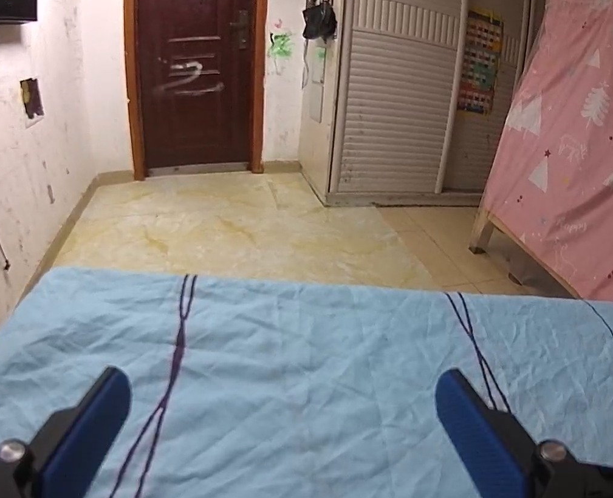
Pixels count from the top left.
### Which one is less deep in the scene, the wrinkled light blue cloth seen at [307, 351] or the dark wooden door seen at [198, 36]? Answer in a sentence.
The wrinkled light blue cloth is nearer the lens.

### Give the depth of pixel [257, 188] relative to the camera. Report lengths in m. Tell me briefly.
Close to 2.34 m.

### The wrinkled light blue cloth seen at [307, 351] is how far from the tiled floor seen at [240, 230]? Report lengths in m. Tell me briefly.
About 1.69 m, straight-line.

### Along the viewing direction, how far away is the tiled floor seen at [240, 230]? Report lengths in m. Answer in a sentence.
It's 1.88 m away.

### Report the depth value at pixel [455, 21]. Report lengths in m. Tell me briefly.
Looks like 1.74 m.

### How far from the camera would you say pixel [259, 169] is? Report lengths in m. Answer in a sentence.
Pixel [259, 169] sits about 2.56 m away.

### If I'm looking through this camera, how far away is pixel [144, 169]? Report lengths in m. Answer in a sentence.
The depth is 2.38 m.

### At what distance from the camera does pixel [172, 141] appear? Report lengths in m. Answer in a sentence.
It's about 2.36 m away.

